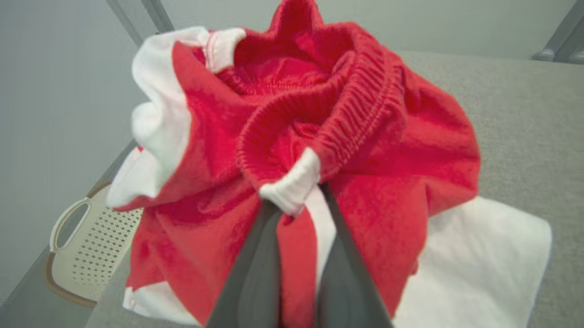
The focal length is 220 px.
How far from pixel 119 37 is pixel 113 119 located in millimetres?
214

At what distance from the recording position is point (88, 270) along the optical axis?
453 mm

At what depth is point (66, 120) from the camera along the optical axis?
0.482 m

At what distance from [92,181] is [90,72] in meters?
0.274

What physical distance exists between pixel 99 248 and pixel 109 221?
61mm

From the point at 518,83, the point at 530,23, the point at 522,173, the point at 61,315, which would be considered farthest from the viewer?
the point at 61,315

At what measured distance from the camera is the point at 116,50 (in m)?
0.555

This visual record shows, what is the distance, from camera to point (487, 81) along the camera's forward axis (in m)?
0.208

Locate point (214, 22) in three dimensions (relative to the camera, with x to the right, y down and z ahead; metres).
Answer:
(-0.223, -0.387, 0.631)

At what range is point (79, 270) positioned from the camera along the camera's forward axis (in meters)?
0.437

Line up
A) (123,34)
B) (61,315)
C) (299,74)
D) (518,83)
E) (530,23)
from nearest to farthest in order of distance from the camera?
(299,74) → (518,83) → (530,23) → (61,315) → (123,34)

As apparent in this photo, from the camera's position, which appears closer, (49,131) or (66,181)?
(49,131)

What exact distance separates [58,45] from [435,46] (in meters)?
0.826

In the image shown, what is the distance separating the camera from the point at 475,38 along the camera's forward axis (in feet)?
1.501

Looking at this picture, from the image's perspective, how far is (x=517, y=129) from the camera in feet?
0.552

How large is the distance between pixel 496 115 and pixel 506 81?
57mm

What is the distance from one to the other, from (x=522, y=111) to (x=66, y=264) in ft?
2.428

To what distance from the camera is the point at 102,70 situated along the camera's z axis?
0.534 metres

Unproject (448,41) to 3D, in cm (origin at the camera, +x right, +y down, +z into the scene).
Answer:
(34.6, -25.4, 47.9)

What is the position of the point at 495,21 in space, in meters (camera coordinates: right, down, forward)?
(0.407, -0.271, 0.423)

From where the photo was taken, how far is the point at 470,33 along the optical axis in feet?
1.490

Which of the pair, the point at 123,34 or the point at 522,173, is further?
the point at 123,34

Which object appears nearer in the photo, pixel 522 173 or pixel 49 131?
pixel 522 173
